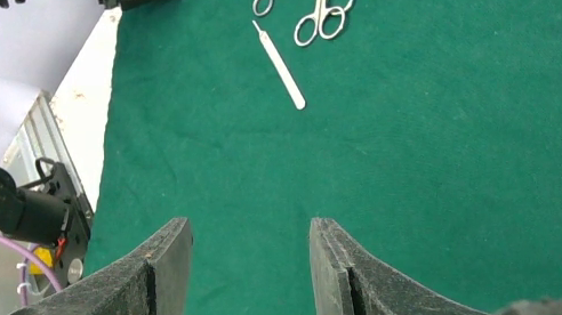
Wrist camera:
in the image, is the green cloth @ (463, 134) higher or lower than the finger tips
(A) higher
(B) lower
A
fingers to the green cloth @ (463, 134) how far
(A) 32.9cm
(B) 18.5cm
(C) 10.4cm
B
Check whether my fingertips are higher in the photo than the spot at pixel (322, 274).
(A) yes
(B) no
A
